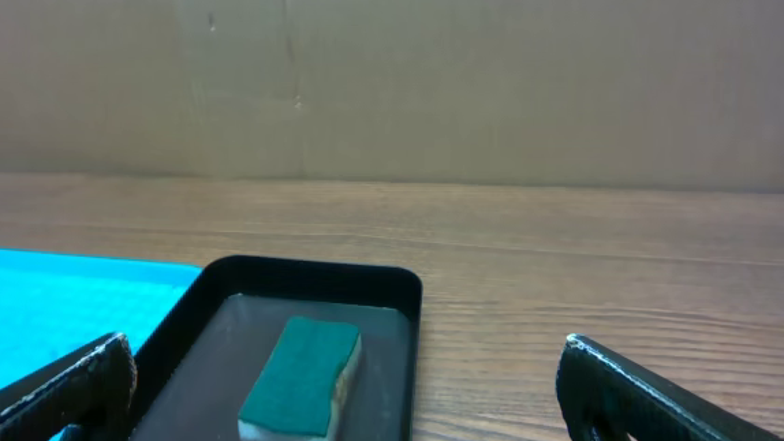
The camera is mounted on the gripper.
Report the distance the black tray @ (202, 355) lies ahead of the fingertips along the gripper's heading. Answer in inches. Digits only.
7.4
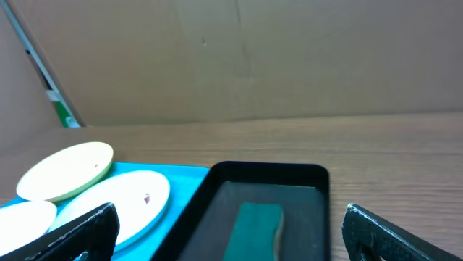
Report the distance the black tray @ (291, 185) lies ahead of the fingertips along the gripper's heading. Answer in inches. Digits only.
9.2
